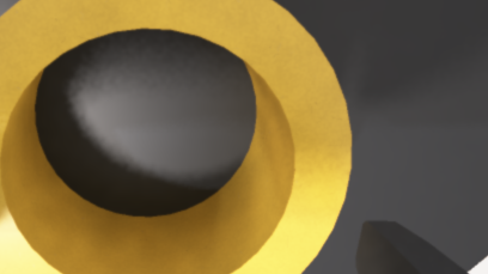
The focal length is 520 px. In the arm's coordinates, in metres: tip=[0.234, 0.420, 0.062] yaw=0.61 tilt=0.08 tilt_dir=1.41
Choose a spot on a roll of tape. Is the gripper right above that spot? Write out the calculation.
Roll of tape: at (160, 254)
Going straight down, the gripper lands at: (156, 148)
Gap right in the picture ≈ 0.001 m
Gap up in the picture ≈ -0.027 m
Picture right, in the arm's axes = (cos(yaw), sin(yaw)) = (cos(0.61), sin(0.61)) = (0.820, 0.573)
Picture up, in the arm's axes = (-sin(yaw), cos(yaw)) = (-0.573, 0.820)
Move = gap right × picture right + gap up × picture up = 0.001 × (0.820, 0.573) + (-0.027) × (-0.573, 0.820) = (0.016, -0.022) m
Goal = tip + move = (0.234, 0.420) + (0.016, -0.022) = (0.250, 0.398) m
Distance to move = √(0.016² + (-0.022)²) = 0.027 m
Lined up (within 0.02 m)? 0.027 ≥ 0.02, so no
